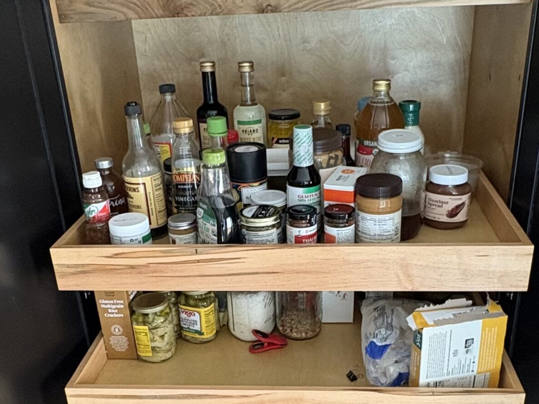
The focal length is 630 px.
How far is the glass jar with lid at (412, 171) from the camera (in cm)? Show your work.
Endpoints: (403, 127), (403, 239)
Real span ≈ 18.0 cm
Apparent span = 239 − 127 = 112 px
Distance from the camera = focal length × real span ÷ apparent span = 630 × 18.0 ÷ 112 = 101.2 cm
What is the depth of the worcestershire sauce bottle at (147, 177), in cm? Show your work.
Endpoints: (130, 102), (153, 237)
Real span ≈ 22.3 cm
Apparent span = √((153 − 130)² + (237 − 102)²) = 137 px
Distance from the camera = focal length × real span ÷ apparent span = 630 × 22.3 ÷ 137 = 102.5 cm
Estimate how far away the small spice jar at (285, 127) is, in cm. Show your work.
Endpoints: (283, 107), (283, 145)
Real span ≈ 6.8 cm
Apparent span = 145 − 107 = 38 px
Distance from the camera = focal length × real span ÷ apparent span = 630 × 6.8 ÷ 38 = 112.7 cm
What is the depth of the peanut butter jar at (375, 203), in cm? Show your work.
Endpoints: (378, 172), (378, 242)
Real span ≈ 10.1 cm
Apparent span = 242 − 172 = 70 px
Distance from the camera = focal length × real span ÷ apparent span = 630 × 10.1 ÷ 70 = 90.9 cm
